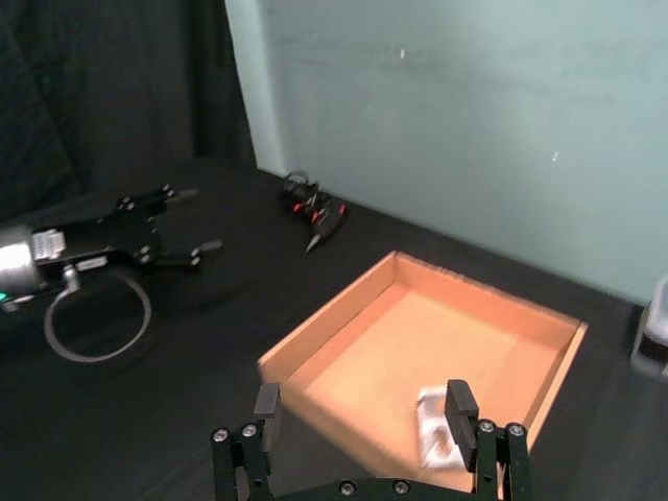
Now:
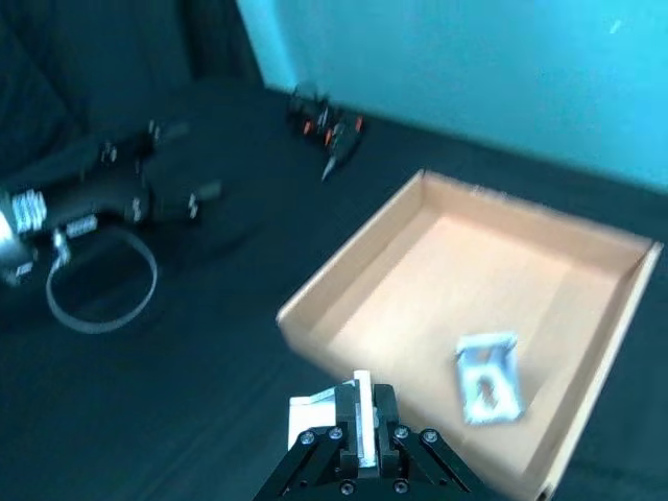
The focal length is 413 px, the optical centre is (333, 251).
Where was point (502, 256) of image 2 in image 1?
[460, 327]
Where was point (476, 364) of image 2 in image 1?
[433, 416]
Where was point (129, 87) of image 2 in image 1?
[136, 155]
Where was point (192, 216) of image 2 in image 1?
[193, 264]
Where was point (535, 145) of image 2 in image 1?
[494, 244]
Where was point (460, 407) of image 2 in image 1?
[419, 452]
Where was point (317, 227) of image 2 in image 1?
[300, 290]
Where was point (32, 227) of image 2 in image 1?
[49, 255]
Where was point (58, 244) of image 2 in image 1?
[69, 274]
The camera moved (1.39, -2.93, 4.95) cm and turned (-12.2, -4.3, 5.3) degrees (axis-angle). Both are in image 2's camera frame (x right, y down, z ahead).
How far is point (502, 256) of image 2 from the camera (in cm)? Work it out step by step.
In image 1: (460, 327)
Lens distortion: small
Without the rotation = (460, 327) rotated by (12.2, 4.3, -5.3) degrees = (495, 226)
Parallax in y = 226 − 256 = -30 px
Pixels from centre = 226 − 251 = -25 px
Depth = (focal length × move down − pixels from centre × move ahead) / parallax = (413 × (-2.93) − (-25) × 4.95) / (-30) = (-1210.09 − (-123.75)) / (-30) = -1086.34 / (-30) = 36.2 cm
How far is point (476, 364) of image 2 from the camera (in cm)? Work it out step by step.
In image 1: (433, 416)
Lens distortion: small
Without the rotation = (433, 416) rotated by (12.2, 4.3, -5.3) degrees = (470, 312)
Parallax in y = 312 − 364 = -52 px
Pixels from centre = 312 − 251 = 61 px
Depth = (focal length × move down − pixels from centre × move ahead) / parallax = (413 × (-2.93) − 61 × 4.95) / (-52) = (-1210.09 − 301.95) / (-52) = -1512.04 / (-52) = 29.1 cm
